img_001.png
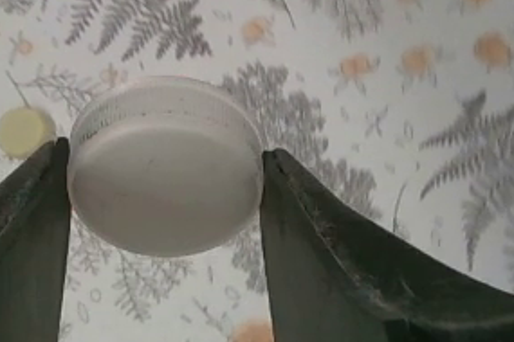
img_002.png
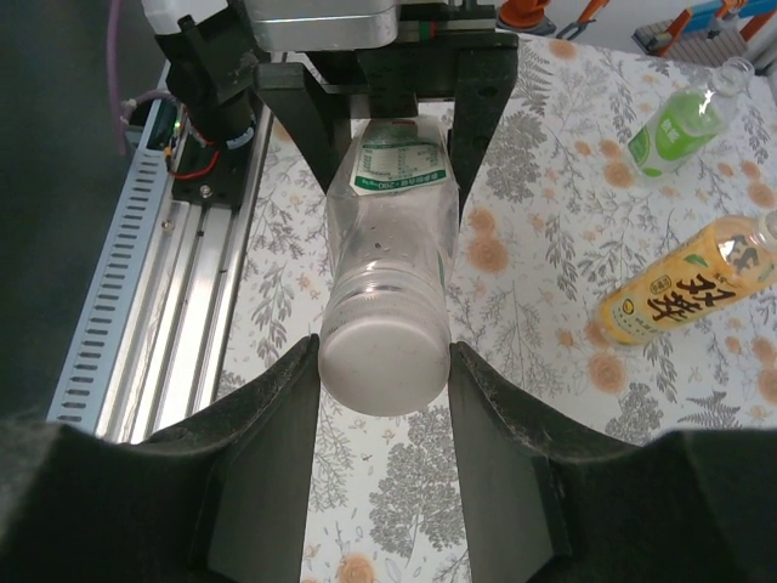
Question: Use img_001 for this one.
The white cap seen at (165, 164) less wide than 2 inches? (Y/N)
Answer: Y

